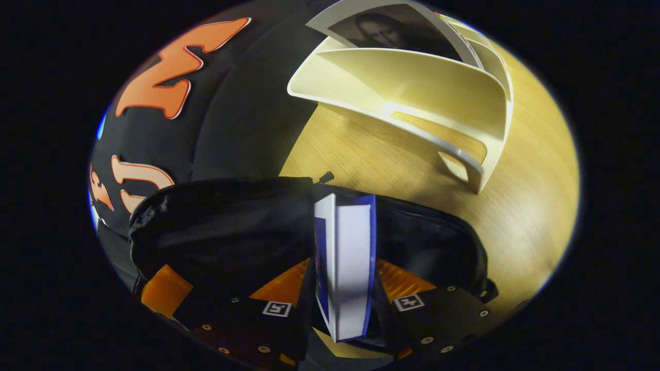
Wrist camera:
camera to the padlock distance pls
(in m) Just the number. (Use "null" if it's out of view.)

null

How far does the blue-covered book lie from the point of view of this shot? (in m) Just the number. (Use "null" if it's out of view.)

0.093

